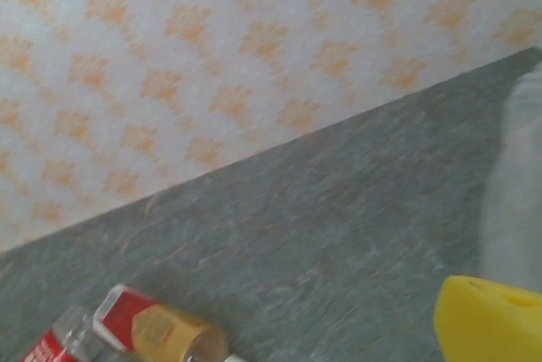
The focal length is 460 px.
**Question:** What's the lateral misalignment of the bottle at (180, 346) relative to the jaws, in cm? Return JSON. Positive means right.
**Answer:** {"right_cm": -2.5}

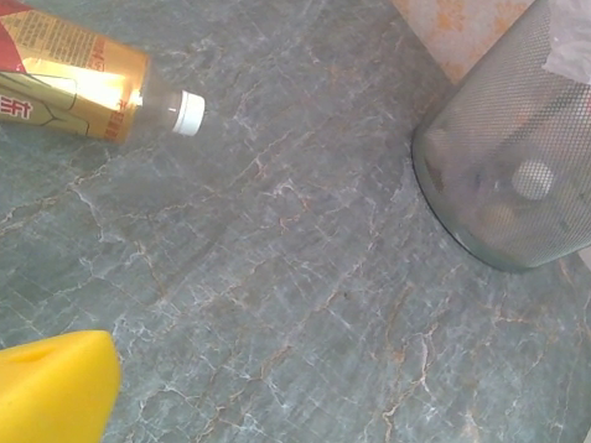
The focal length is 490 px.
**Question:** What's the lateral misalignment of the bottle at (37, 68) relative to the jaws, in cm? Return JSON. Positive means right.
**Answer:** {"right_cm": -18.2}

